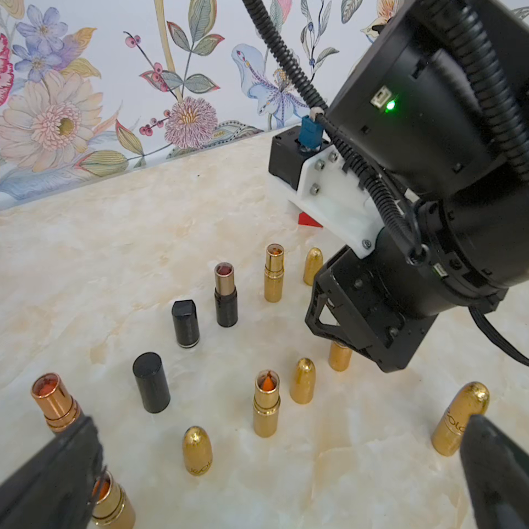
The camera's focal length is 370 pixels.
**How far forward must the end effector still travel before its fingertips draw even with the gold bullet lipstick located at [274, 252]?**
roughly 241 millimetres

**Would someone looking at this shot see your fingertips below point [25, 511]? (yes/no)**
no

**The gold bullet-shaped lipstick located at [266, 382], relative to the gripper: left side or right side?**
left

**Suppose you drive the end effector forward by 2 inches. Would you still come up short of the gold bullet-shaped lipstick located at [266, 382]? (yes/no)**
yes

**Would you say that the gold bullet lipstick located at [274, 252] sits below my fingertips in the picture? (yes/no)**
no

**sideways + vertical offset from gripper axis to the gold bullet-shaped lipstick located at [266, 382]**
left by 10 millimetres, down by 114 millimetres

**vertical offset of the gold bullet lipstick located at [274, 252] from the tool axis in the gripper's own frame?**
down by 89 millimetres

